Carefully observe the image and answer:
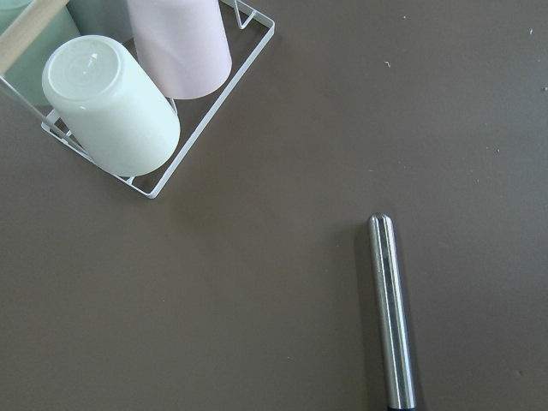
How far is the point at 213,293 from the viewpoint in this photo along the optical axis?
37.4 cm

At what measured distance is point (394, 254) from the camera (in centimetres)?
37.3

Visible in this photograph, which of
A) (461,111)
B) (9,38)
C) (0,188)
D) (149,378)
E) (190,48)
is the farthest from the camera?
(461,111)

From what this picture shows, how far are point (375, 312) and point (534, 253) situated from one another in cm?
17.4

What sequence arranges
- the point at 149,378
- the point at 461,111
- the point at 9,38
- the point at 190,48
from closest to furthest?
the point at 9,38
the point at 190,48
the point at 149,378
the point at 461,111

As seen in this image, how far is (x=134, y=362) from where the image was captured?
35.8cm

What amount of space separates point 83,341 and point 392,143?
354 millimetres

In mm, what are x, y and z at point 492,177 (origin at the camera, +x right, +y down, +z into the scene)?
(226, -31, 411)

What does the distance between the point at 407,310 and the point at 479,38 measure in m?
0.312

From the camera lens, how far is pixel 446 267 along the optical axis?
1.278 feet

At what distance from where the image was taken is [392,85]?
42.8cm

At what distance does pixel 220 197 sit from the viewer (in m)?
0.394

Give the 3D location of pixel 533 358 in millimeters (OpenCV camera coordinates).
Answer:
(245, 143, 375)

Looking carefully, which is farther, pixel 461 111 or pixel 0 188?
pixel 461 111

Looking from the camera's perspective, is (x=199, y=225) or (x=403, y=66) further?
(x=403, y=66)

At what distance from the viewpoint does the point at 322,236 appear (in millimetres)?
390

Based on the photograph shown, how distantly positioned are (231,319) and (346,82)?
10.66 inches

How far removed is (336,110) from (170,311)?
0.260 m

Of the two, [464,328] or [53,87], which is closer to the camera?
[53,87]

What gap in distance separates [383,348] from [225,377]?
145 millimetres

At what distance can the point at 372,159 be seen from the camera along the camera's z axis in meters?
0.409

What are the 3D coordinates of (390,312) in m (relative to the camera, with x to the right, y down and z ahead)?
(0.105, 0.095, 0.362)

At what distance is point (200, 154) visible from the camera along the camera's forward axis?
0.402 m
